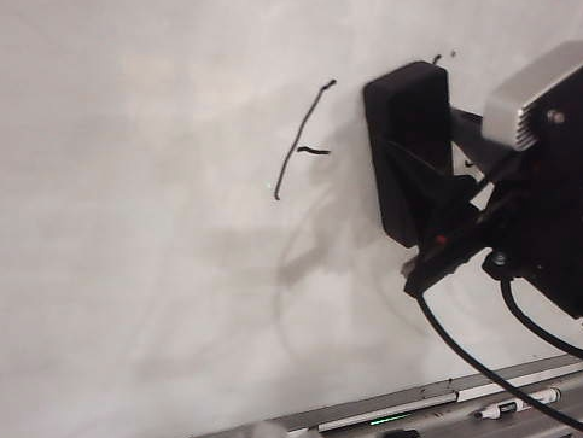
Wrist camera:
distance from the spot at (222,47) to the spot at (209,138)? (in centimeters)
approx. 5.1 centimeters
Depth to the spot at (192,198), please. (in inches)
approx. 13.2 inches
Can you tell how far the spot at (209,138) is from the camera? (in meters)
approx. 0.323 meters
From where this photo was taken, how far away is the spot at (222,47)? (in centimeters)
approx. 30.3 centimeters
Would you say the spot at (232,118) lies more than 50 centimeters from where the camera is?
no
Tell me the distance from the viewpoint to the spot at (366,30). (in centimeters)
approx. 33.8 centimeters
